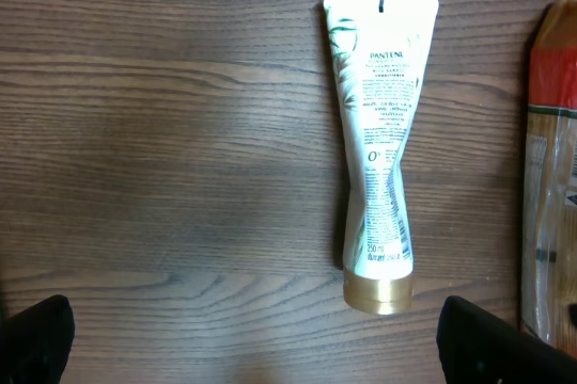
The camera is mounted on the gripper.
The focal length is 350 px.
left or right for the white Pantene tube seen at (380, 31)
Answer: right
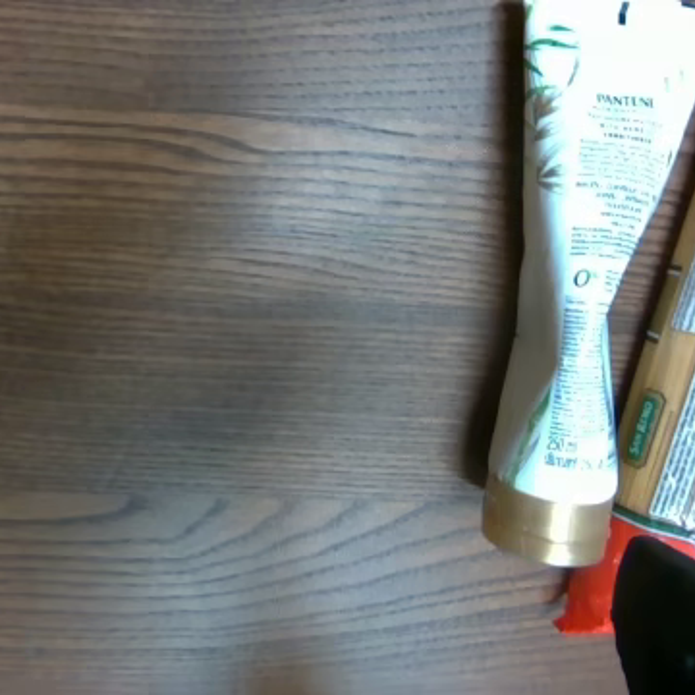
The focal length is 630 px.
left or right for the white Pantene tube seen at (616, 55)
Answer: right
